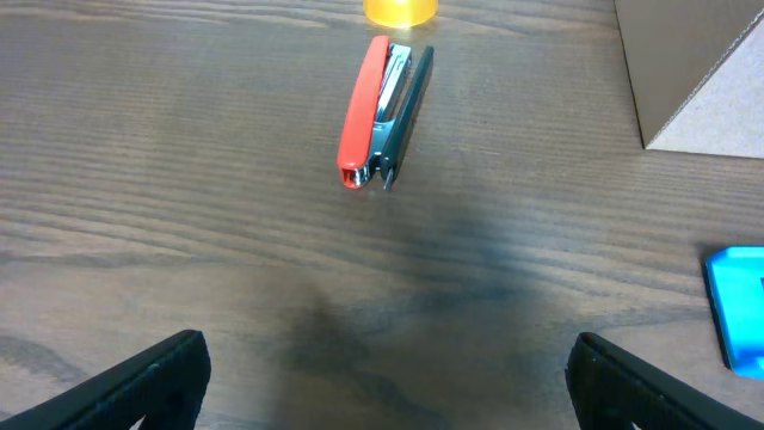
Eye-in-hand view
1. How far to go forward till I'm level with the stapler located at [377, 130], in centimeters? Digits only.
13.3
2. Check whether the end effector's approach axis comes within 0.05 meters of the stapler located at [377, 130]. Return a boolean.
true
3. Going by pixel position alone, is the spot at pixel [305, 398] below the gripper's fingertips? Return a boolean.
true
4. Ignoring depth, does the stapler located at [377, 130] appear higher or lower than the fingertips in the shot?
higher
